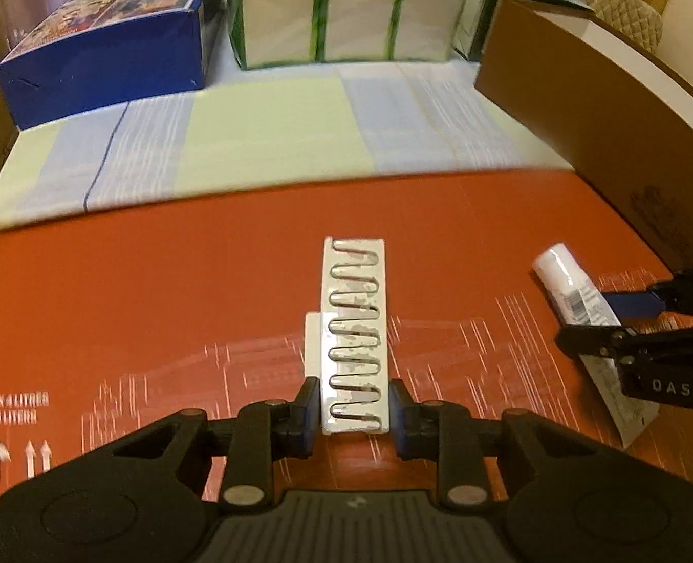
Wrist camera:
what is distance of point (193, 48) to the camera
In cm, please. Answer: 28.3
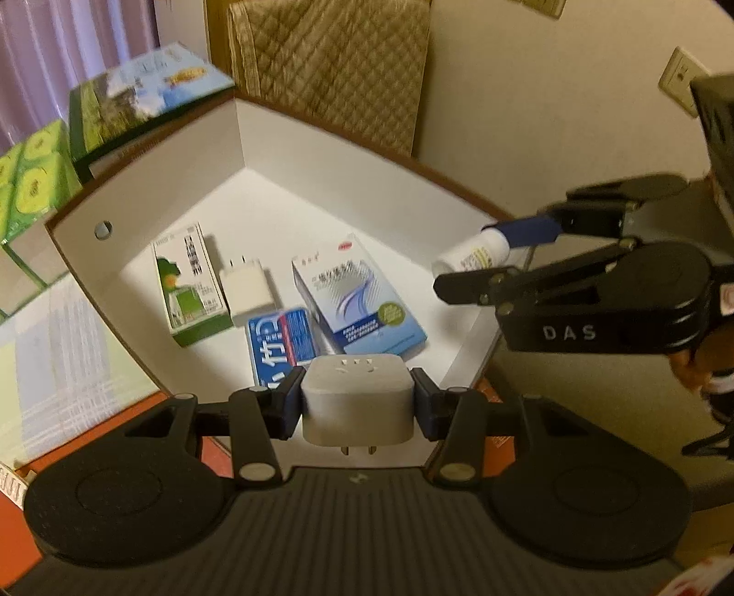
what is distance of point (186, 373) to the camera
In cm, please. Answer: 26.5
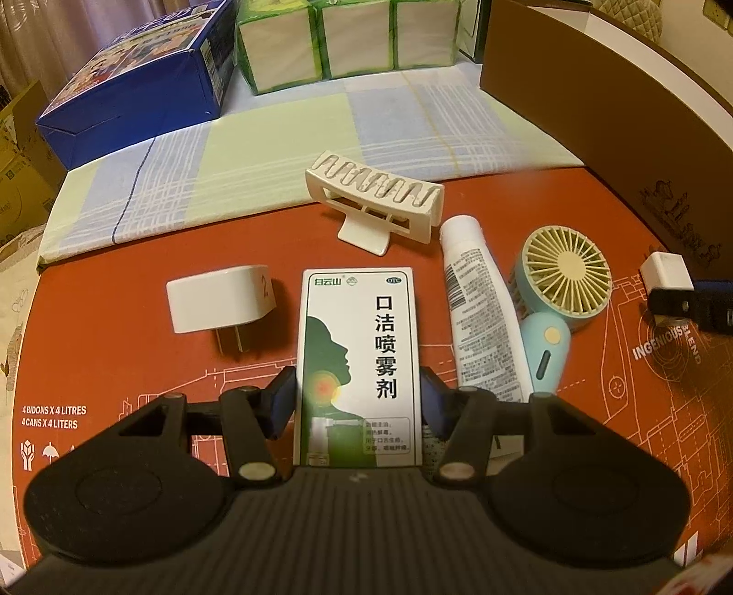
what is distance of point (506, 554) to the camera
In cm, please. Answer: 3.7
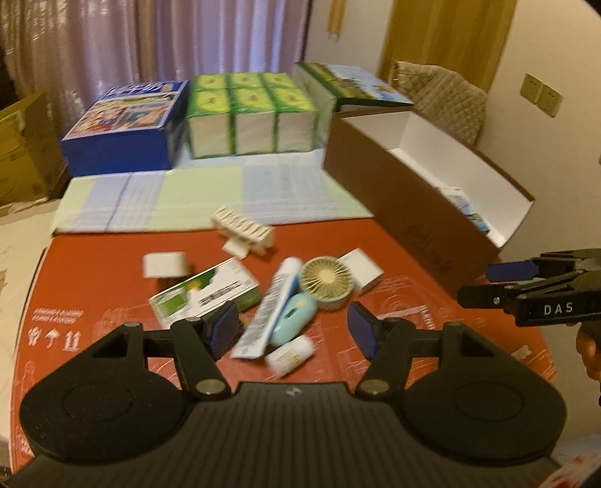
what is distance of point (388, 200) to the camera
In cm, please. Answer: 40.6
